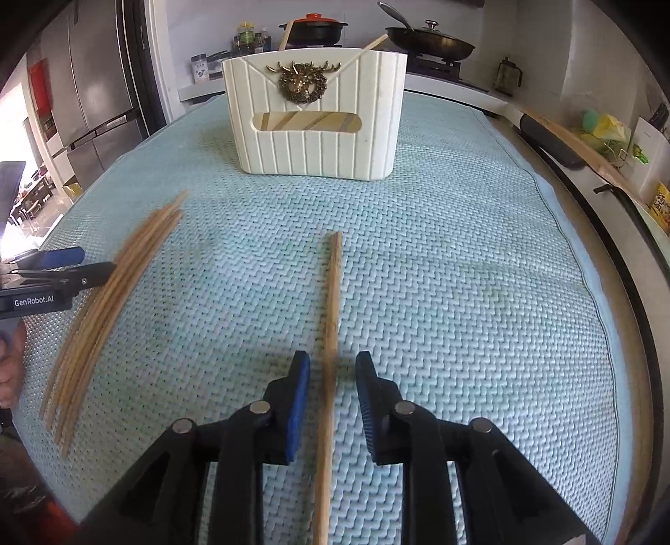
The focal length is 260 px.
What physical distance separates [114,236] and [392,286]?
0.902ft

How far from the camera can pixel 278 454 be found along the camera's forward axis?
0.199 feet

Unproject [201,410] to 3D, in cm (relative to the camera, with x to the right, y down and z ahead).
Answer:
(-6.7, 6.2, 11.1)

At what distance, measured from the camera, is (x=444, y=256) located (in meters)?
0.174

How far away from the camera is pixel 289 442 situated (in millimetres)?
64

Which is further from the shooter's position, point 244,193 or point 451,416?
point 244,193

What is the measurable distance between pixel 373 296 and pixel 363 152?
0.132 m

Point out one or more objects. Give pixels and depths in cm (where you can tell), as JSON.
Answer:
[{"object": "single chopstick", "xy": [330, 318], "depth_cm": 14.1}, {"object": "fridge", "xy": [92, 84]}, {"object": "pot", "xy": [314, 27]}, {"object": "cream ribbed utensil holder", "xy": [314, 117], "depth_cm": 17.9}, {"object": "long wooden board", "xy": [586, 151]}, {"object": "pan", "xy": [426, 40]}]

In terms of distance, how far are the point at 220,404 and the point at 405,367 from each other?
98 mm

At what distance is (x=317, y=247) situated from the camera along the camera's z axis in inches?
6.96

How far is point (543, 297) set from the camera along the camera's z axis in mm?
150

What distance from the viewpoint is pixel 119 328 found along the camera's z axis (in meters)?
0.136

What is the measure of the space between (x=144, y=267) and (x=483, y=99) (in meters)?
0.806

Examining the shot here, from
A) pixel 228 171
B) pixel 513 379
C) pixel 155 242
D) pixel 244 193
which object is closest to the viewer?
pixel 513 379

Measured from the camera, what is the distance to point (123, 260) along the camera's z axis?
17.1cm

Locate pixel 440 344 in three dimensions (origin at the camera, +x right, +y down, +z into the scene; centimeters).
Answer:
(6.2, 3.1, 13.4)

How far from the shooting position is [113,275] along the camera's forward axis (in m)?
0.156

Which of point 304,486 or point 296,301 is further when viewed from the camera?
point 296,301
